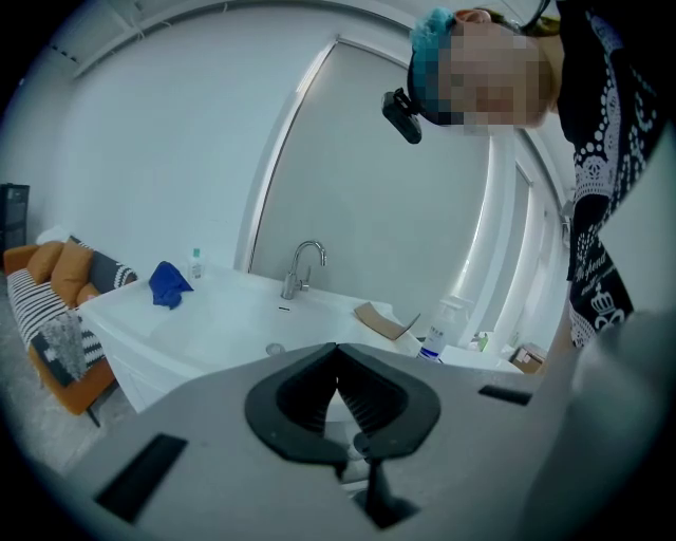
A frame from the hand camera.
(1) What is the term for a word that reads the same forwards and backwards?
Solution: Such a word is called a palindrome.
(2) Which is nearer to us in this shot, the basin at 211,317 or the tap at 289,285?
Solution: basin
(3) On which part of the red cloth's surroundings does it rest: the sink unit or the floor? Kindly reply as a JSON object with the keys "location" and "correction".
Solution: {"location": "sink unit", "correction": "The cloth is blue, not red."}
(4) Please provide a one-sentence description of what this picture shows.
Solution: A fisheye view over a gripper shows a white sink with a metal faucet, a blue cloth and bottles nearby, a sofa to the left, and a person wearing a head-mounted device at the upper right.
